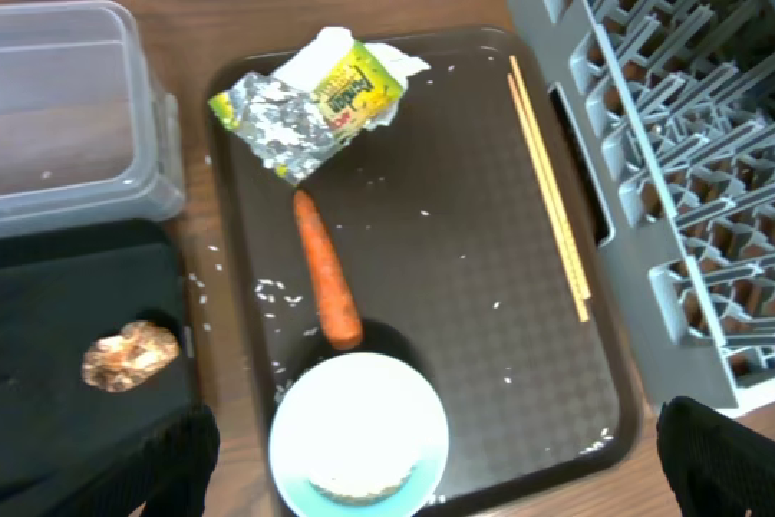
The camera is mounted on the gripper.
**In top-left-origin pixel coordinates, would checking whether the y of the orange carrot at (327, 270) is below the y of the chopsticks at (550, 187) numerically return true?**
No

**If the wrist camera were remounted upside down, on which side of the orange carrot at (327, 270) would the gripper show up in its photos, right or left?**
Left

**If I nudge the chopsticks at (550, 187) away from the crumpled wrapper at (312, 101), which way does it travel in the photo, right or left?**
Right

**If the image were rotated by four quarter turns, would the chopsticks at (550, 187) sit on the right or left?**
Right

